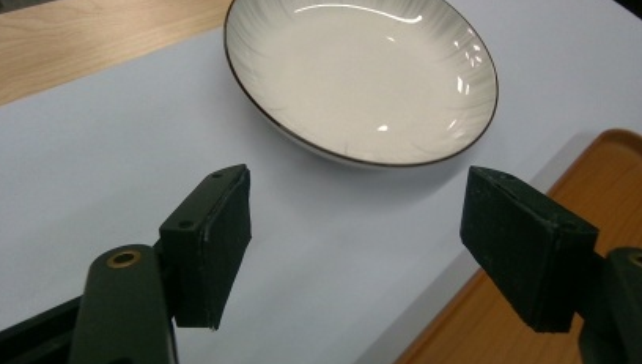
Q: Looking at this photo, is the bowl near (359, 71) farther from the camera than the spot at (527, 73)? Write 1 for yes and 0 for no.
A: 0
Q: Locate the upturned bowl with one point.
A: I can't spot any upturned bowl.
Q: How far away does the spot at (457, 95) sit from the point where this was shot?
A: I'd estimate 24.0 centimeters.
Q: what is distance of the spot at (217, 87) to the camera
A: 22.0 centimeters, roughly.
